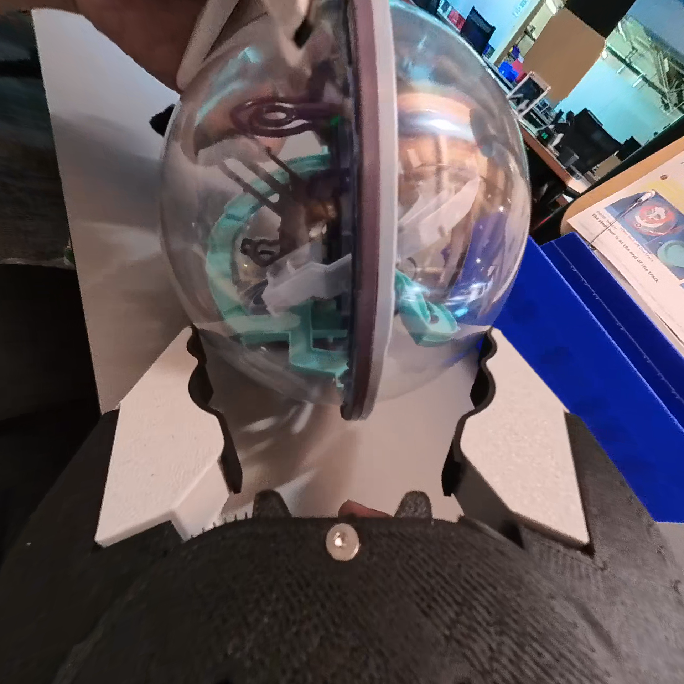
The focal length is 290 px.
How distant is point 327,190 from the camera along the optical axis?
7.4cm

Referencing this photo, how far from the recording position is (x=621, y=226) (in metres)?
0.376

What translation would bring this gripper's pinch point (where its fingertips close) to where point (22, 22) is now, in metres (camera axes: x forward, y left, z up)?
(1.012, 1.295, 1.280)

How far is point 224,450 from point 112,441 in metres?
0.028

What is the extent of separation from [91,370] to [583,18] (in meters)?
2.246

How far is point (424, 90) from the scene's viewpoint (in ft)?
0.250

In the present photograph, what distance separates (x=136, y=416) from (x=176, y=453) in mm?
20

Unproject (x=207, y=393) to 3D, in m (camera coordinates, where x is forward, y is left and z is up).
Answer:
(0.101, 0.047, -0.018)

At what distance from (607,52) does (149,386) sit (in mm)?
7321

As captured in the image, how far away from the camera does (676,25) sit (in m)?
4.117

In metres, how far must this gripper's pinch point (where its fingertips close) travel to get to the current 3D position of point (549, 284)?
0.201

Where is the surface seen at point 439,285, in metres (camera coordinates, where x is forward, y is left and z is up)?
(0.086, -0.029, 0.017)

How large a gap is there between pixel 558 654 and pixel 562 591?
0.011m

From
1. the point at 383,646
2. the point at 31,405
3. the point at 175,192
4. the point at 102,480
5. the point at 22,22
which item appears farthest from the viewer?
the point at 22,22

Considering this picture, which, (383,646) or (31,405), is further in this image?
(31,405)

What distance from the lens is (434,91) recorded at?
7.7cm

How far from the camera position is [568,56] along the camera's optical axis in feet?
4.503

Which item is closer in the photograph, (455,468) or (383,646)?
(383,646)

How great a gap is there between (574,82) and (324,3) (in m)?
2.089

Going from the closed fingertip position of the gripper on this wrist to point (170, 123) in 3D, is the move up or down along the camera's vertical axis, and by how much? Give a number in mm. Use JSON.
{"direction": "up", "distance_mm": 63}

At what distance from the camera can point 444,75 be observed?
7.9 cm

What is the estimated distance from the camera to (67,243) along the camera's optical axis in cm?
85.0

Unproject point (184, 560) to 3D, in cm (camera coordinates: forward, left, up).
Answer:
(4.7, 2.6, -3.6)

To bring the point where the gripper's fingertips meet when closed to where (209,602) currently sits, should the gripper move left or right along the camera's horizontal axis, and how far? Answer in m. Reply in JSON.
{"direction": "left", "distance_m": 0.020}

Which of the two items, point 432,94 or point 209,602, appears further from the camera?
point 432,94

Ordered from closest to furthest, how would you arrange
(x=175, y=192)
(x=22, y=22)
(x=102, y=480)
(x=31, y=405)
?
(x=102, y=480)
(x=175, y=192)
(x=31, y=405)
(x=22, y=22)

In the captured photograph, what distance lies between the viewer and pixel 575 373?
0.240 m
